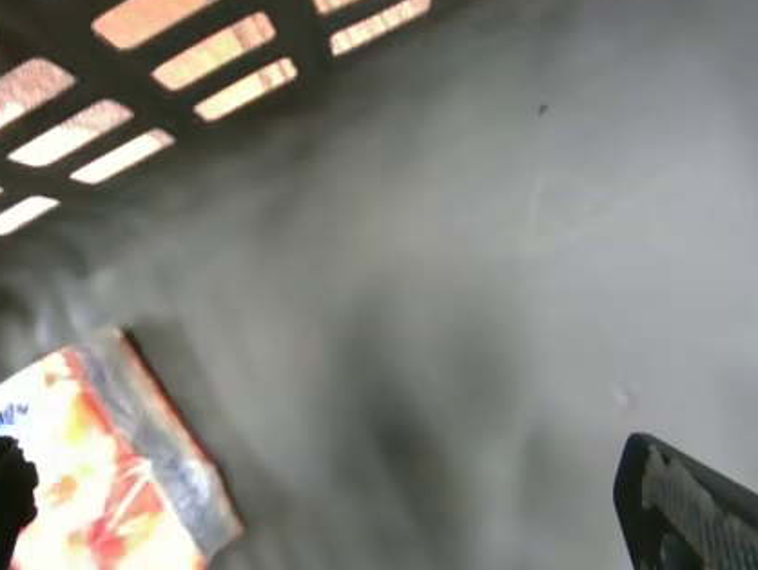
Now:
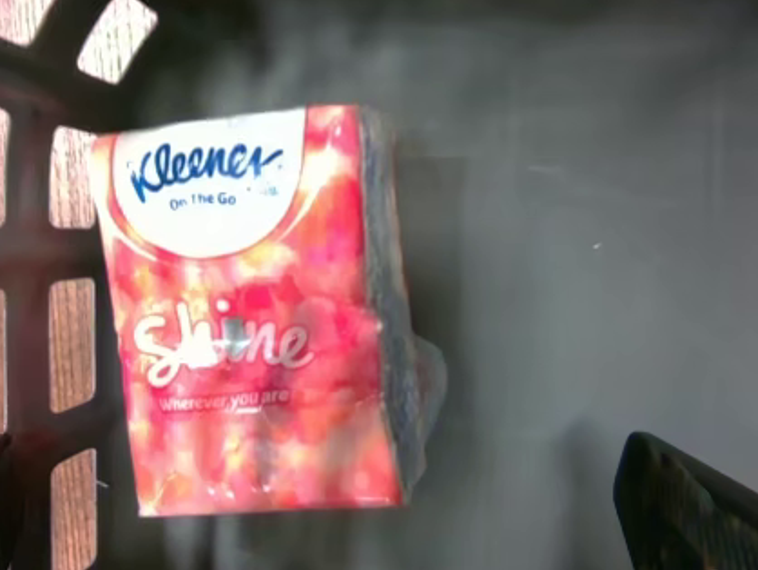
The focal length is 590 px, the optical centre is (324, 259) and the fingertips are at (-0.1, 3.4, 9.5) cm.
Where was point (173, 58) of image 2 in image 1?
out of view
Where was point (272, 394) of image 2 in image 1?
[99, 539]
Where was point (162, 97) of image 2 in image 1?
out of view
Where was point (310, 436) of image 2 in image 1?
[132, 557]
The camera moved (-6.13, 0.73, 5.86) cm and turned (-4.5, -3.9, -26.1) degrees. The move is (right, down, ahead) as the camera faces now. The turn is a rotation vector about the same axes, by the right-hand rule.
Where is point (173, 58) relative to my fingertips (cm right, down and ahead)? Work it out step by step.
Same point in image 1: out of view, so can't triangulate
Estimated depth ~ 12.2 cm
Right of the camera = (x - centre x) * depth / focal length = (173 - 324) * 12.2 / 590 = -3.1 cm
Down from the camera = (y - centre y) * depth / focal length = (58 - 259) * 12.2 / 590 = -4.2 cm
From the fingertips = (right, down, depth) - fingertips = (-3.1, -4.2, 12.2) - (-0.1, 3.4, 9.5) = (-3.0, -7.6, 2.7) cm
Between the fingers? no
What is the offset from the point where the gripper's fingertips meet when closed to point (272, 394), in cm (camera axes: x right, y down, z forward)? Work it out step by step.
Same point in image 1: (99, 539)
Lens distortion: small
Corrected for the turn = (99, 539) rotated by (4.5, 3.9, 26.1) degrees = (64, 368)
Disparity in x = 64 - 272 = -208 px
Pixels from centre = 64 - 324 = -260 px
Depth = (focal length * move right - pixels from centre * move ahead) / disparity = (590 * (-6.13) - (-260) * 5.86) / (-208) = (-3616.7 - (-1523.6)) / (-208) = -2093.1 / (-208) = 10.1 cm
Right of the camera = (x - centre x) * depth / focal length = (272 - 324) * 10.1 / 590 = -0.9 cm
Down from the camera = (y - centre y) * depth / focal length = (394 - 259) * 10.1 / 590 = 2.3 cm
From the fingertips = (right, down, depth) - fingertips = (-0.9, 2.3, 10.1) - (-0.1, 3.4, 9.5) = (-0.8, -1.1, 0.6) cm
Between the fingers? maybe
